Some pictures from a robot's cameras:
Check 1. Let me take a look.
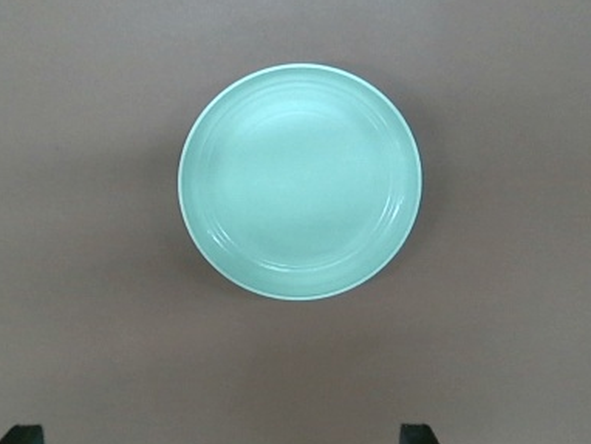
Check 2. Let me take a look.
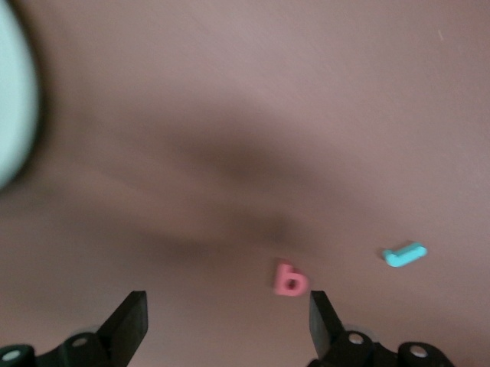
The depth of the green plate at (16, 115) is 20.3 cm.
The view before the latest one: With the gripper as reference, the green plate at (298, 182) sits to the right.
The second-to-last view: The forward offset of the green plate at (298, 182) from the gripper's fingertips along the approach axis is 35.1 cm.
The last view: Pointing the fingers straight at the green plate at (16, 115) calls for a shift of 14.9 cm left and 10.8 cm up.
